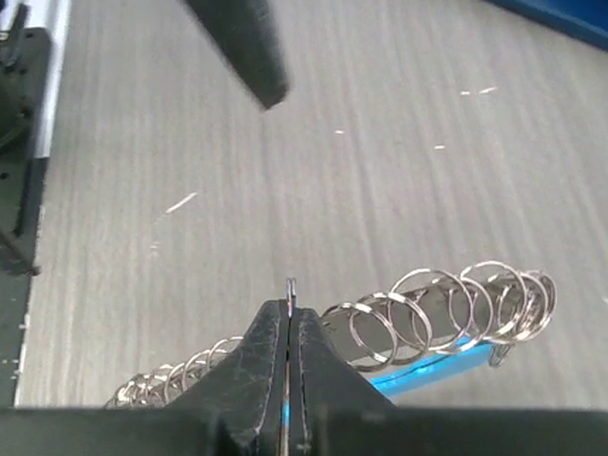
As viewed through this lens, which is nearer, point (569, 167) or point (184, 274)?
point (184, 274)

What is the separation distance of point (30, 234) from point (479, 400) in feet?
1.012

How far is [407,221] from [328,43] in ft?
0.564

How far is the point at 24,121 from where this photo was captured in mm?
408

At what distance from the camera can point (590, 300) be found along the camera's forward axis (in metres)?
0.337

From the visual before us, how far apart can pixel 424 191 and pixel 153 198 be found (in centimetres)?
18.6

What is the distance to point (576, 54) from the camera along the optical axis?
1.422ft

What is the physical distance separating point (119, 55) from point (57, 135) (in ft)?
0.285

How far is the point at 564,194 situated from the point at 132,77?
0.333 meters

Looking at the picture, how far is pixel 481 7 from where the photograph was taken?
18.18 inches

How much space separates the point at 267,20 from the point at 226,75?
0.304 m

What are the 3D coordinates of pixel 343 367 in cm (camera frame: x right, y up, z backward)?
(0.7, -2.5, -9.7)

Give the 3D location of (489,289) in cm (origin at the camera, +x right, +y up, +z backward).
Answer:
(5.2, -1.7, -15.4)

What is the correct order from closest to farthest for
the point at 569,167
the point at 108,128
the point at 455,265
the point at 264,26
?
1. the point at 264,26
2. the point at 455,265
3. the point at 569,167
4. the point at 108,128

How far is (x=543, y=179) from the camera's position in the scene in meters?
0.381

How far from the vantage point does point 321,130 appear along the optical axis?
0.409m

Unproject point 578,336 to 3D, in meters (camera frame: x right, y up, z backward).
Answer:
(0.163, -0.064, -0.327)

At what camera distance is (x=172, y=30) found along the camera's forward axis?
46.5 centimetres

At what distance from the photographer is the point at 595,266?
0.348 metres

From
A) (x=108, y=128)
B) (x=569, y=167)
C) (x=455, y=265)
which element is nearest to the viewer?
(x=455, y=265)

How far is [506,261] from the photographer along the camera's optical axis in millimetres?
352

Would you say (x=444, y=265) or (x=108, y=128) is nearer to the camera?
(x=444, y=265)

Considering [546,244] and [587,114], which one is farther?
[587,114]
